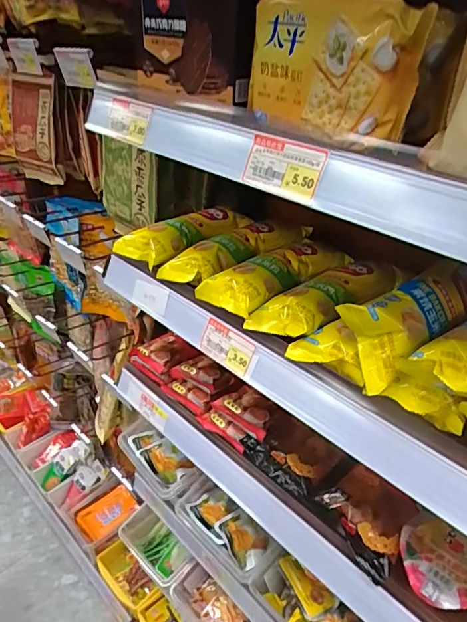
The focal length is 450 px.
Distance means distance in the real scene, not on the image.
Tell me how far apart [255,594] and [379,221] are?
0.551 meters

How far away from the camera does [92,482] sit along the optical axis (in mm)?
1333

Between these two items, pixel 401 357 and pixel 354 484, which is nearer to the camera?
pixel 401 357

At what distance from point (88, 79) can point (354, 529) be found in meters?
0.630

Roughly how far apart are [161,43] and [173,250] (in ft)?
0.760

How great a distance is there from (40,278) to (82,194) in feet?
1.171

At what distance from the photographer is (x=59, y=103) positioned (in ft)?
2.958

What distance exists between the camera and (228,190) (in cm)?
73.5

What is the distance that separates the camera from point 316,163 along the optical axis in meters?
0.332

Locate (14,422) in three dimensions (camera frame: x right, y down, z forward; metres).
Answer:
(-0.736, 0.376, 1.523)

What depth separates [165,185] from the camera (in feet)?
2.172

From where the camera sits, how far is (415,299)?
1.252ft

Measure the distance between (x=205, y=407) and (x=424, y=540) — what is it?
1.010 feet

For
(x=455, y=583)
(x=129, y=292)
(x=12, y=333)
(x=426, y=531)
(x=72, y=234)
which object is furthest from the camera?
(x=12, y=333)

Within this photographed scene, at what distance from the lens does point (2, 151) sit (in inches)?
41.97

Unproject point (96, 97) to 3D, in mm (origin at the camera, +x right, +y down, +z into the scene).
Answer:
(-164, -255, 540)

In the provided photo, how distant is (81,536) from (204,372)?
848mm

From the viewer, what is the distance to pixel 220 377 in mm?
631

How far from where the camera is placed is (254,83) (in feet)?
1.284

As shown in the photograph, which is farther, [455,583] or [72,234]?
[72,234]

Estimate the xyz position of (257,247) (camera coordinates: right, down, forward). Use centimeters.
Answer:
(3.1, -8.2, 58.4)

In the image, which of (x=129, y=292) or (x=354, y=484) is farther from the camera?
(x=129, y=292)

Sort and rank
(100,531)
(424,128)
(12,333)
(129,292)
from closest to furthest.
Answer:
1. (424,128)
2. (129,292)
3. (100,531)
4. (12,333)
